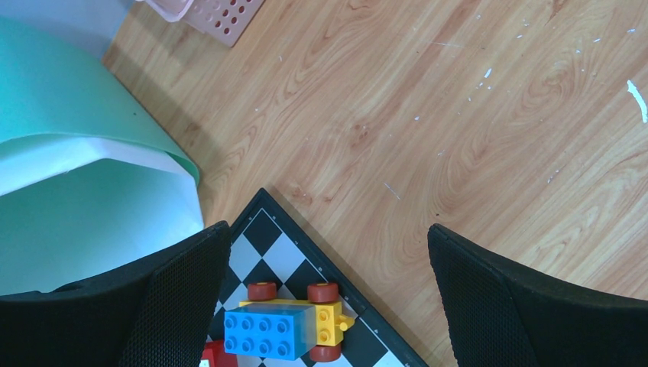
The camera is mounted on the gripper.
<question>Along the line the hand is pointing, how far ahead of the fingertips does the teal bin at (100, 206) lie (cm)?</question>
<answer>Approximately 17.4 cm.</answer>
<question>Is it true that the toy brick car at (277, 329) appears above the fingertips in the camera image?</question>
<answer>No.</answer>
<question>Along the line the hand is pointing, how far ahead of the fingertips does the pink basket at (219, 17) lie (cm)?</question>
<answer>Approximately 29.3 cm.</answer>
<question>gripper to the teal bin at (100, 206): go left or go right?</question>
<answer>Left, judging by the image.</answer>
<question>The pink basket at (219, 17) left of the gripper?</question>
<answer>Yes</answer>
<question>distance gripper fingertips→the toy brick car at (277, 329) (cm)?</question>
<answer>Approximately 13.1 cm.</answer>
